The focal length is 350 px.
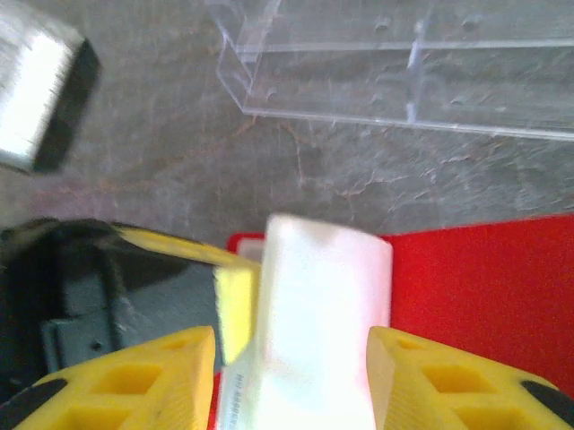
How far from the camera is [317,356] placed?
0.12 metres

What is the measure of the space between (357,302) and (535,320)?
66 millimetres

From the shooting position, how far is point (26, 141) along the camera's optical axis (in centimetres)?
8.9

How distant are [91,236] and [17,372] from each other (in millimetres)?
47

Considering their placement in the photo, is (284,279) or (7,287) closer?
(7,287)

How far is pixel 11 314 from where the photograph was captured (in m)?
0.08

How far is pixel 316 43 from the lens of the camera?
201 millimetres

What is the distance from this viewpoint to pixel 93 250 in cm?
10.6

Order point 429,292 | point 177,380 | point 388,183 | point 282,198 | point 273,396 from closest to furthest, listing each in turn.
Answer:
point 177,380, point 273,396, point 429,292, point 388,183, point 282,198

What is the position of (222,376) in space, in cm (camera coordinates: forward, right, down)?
(15.8, -3.1, 7.5)

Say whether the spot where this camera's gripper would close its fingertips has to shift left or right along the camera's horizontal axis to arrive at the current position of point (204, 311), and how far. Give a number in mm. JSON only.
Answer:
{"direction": "left", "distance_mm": 28}

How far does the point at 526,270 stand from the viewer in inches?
5.13

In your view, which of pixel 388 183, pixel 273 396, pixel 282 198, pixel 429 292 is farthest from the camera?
pixel 282 198

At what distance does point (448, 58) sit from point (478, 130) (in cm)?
4.0

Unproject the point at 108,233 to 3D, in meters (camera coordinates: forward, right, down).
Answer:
(0.123, -0.064, 0.008)

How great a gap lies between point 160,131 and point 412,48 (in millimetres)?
163

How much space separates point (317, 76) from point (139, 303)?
148 mm

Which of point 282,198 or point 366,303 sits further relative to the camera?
point 282,198

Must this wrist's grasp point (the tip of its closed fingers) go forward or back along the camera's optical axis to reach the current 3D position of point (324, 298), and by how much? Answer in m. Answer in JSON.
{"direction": "forward", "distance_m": 0.024}

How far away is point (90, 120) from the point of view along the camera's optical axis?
10.67 inches

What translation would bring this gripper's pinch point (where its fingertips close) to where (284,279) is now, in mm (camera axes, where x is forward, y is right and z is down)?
(23, -2, -13)

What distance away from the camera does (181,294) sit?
111 mm

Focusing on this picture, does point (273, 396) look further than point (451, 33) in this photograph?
No

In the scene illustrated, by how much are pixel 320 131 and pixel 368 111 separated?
0.086ft

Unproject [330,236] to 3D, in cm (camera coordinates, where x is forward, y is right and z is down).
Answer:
(11.8, 1.3, 0.8)

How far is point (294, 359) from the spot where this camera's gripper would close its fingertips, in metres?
0.03

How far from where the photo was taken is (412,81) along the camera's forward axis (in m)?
0.17
